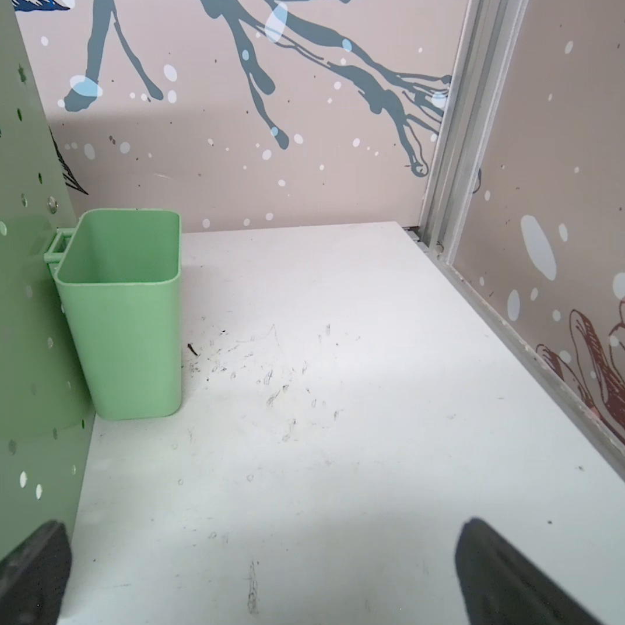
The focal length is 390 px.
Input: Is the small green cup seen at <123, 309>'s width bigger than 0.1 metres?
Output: no
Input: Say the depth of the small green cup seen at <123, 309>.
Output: 19.9 centimetres
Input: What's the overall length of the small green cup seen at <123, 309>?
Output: 12.8 centimetres
